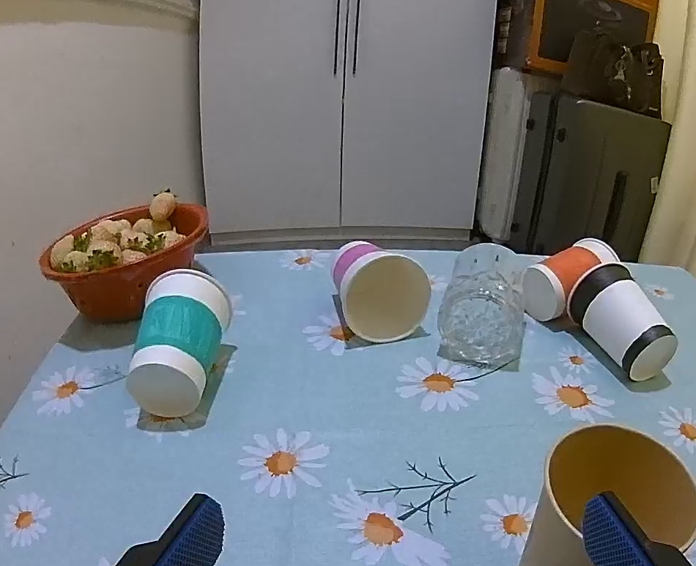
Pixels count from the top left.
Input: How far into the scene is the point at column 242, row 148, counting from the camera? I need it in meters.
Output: 1.571 meters
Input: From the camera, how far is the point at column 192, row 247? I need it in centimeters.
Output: 43.0 centimeters
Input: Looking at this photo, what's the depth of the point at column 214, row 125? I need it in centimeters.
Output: 152.3 centimeters
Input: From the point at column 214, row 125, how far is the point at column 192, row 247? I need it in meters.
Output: 1.263 meters
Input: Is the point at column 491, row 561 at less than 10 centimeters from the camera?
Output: No
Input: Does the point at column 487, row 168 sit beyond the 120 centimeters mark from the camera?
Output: Yes
